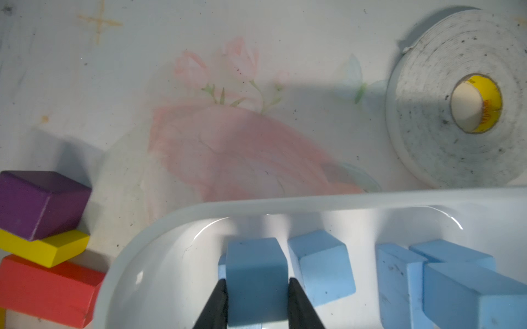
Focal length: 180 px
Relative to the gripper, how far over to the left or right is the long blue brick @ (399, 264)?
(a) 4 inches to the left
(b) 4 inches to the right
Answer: b
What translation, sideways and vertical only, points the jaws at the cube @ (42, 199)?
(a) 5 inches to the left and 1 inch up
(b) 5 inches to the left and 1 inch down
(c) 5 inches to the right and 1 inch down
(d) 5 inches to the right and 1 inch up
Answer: a
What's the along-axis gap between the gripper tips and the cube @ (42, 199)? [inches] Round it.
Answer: 1 inch
